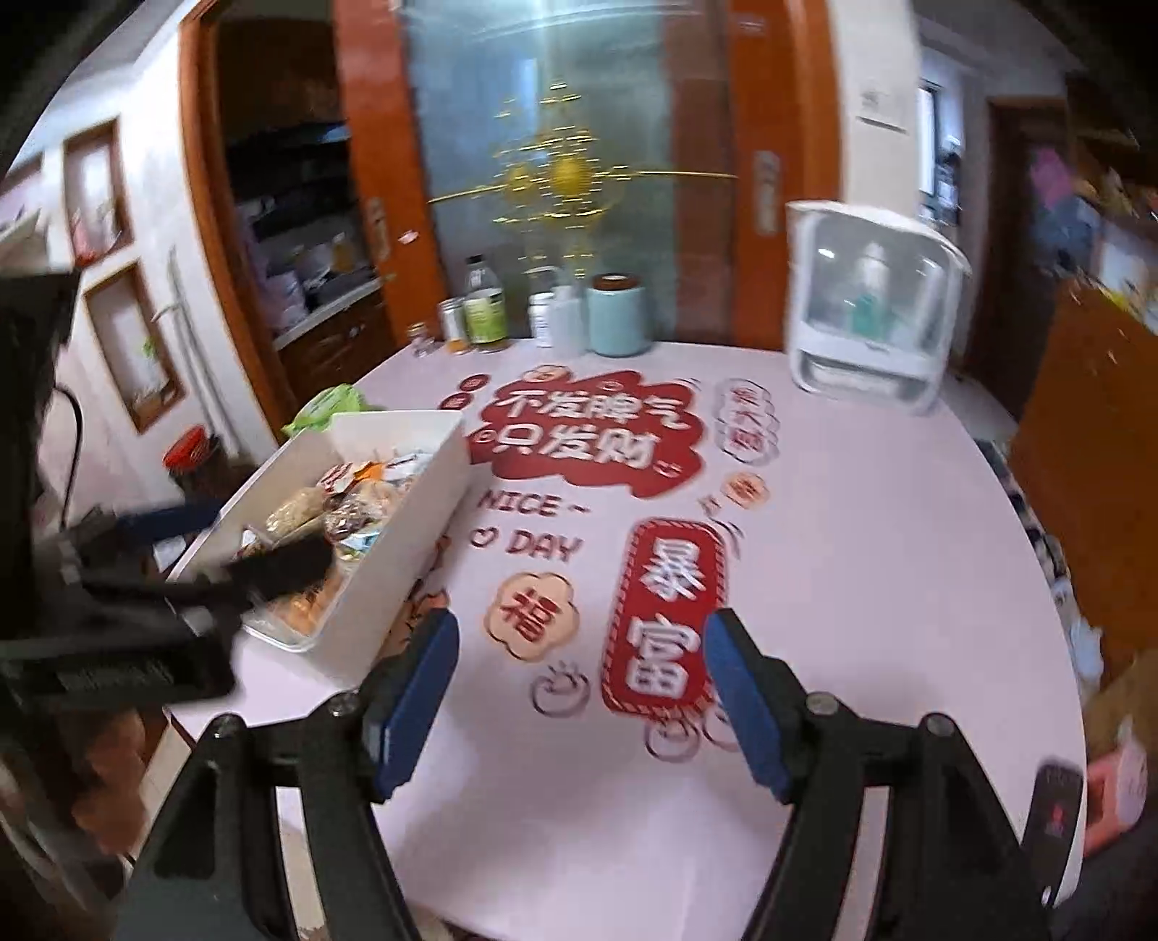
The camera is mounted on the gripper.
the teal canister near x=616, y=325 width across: 4.1in
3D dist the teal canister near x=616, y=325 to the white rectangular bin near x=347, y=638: 24.8in
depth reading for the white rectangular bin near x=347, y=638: 11.9in
